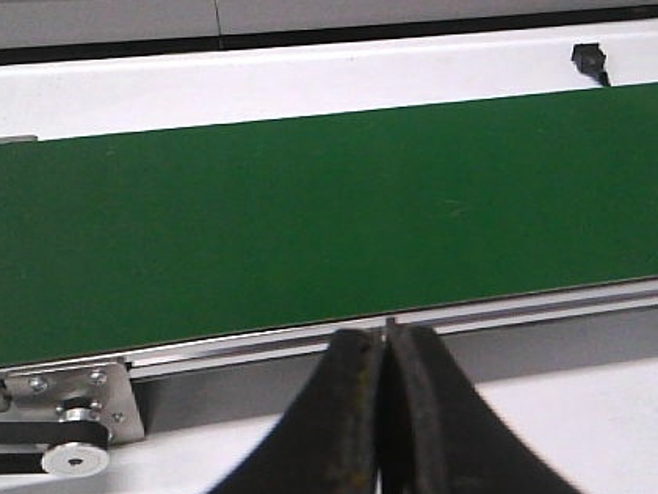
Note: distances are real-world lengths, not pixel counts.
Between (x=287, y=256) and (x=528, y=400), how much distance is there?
14.8 cm

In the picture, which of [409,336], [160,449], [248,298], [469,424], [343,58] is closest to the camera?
[469,424]

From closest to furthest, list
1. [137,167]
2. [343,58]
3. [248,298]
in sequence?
[248,298] → [137,167] → [343,58]

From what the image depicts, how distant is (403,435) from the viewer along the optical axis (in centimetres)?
9.7

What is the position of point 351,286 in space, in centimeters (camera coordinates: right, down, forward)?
(1.1, 1.9, 36.6)

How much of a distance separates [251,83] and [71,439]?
324mm

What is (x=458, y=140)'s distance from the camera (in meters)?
0.433

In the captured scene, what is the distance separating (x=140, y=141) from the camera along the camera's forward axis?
1.434 feet

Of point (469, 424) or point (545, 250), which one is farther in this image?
point (545, 250)

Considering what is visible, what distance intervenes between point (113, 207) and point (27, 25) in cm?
26.4

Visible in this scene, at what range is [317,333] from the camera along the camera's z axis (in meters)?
0.354

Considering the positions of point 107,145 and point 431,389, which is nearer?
point 431,389

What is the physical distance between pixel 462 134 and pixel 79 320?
0.745 ft

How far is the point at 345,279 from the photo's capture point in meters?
0.369

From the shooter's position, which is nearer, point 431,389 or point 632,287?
point 431,389

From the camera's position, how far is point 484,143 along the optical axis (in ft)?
1.413

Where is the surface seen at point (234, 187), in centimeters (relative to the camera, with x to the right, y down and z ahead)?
(-5.0, -3.2, 41.3)

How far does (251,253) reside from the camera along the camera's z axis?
0.382 meters

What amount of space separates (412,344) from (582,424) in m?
0.316

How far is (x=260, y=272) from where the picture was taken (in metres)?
0.373

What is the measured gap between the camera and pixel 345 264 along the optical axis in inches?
14.79

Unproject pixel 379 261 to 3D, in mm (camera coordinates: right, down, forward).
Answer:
(25, 7, 376)

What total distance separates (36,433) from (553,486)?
0.311 m
